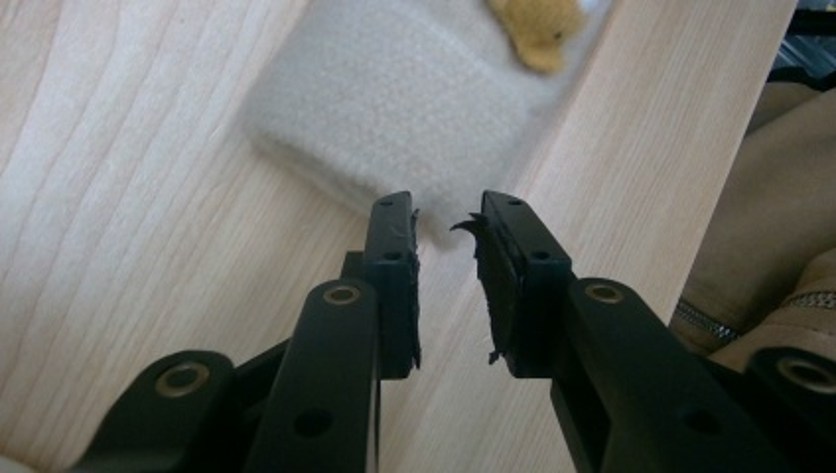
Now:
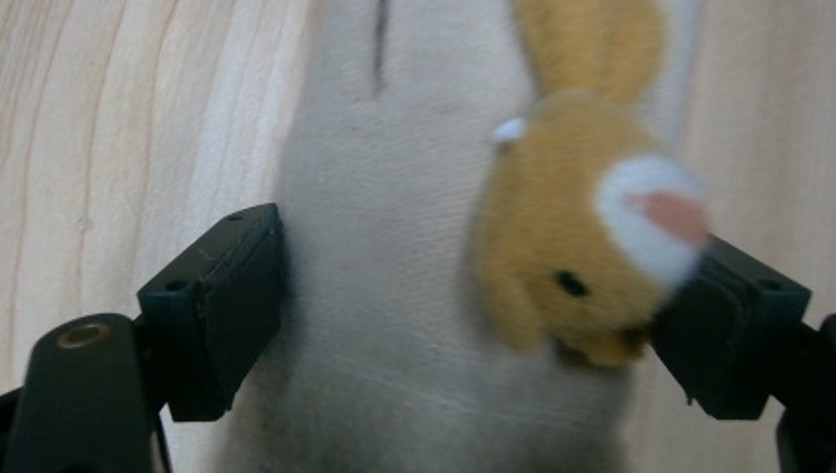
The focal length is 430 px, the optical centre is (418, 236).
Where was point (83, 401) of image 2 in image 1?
on the gripper
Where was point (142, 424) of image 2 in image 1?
on the gripper
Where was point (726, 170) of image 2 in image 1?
[625, 54]
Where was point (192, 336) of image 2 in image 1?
on the gripper
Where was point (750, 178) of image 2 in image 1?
[636, 64]
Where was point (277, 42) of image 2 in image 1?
out of view
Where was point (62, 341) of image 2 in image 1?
on the gripper
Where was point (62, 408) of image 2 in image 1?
on the gripper
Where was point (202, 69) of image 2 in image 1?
out of view
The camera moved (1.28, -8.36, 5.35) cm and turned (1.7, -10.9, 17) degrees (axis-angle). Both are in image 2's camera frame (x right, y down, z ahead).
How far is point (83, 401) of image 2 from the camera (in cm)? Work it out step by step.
Same point in image 1: it moves with the camera, so can't triangulate
Depth ≈ 5.2 cm
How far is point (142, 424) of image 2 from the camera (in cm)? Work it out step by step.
Same point in image 1: it moves with the camera, so can't triangulate
Depth ≈ 4.8 cm
